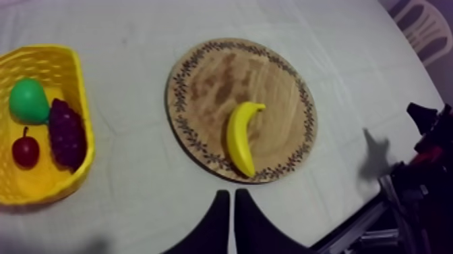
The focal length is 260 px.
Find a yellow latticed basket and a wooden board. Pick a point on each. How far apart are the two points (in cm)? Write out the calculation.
Yellow latticed basket: at (46, 63), depth ≈ 34.9 cm
Wooden board: at (230, 71), depth ≈ 54.2 cm
Difference in the image plane ≈ 30.9 cm
Depth difference = 54.2 − 34.9 = 19.3 cm
Distance = √(difference in the image plane² + depth difference²) = √(30.9² + 19.3²) = 36.4 cm
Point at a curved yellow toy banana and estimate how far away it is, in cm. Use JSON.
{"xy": [246, 109], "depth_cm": 48.4}
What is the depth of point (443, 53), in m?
0.91
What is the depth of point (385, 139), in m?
0.61
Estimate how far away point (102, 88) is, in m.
0.45
